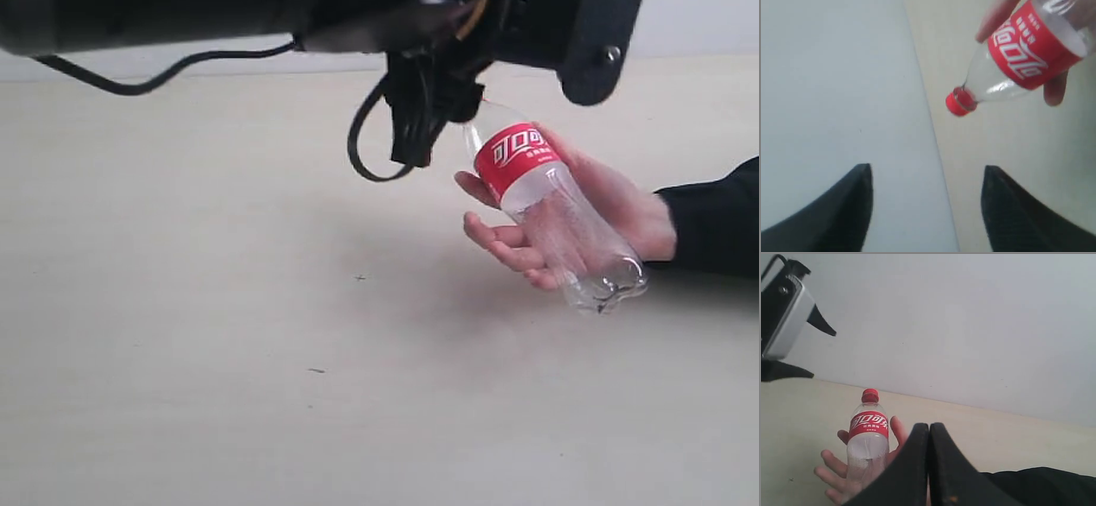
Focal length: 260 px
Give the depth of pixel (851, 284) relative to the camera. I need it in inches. Roughly 28 in from the viewpoint.
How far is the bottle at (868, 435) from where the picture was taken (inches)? Somewhere near 11 in.
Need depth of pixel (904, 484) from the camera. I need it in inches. I'd estimate 3 in.
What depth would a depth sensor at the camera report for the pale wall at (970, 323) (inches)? Looks like 27 in.
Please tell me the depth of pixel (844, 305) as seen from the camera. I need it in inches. I'd say 30 in.
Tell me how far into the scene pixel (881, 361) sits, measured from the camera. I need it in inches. 31 in.
